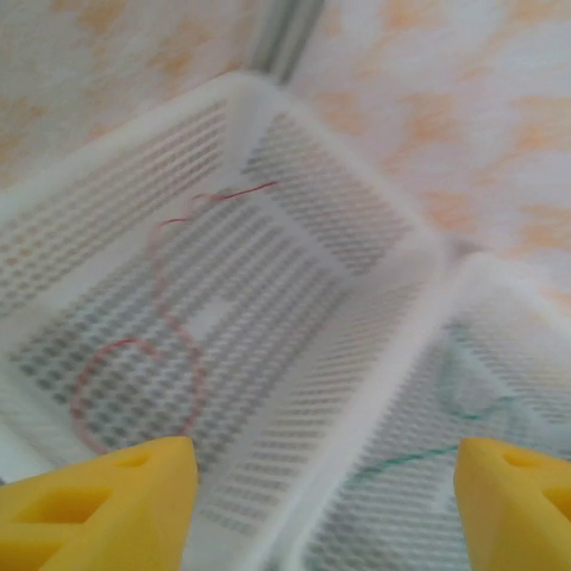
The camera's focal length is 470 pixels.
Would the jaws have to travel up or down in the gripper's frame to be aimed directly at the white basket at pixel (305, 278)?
down
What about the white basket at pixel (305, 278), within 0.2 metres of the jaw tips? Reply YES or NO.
NO
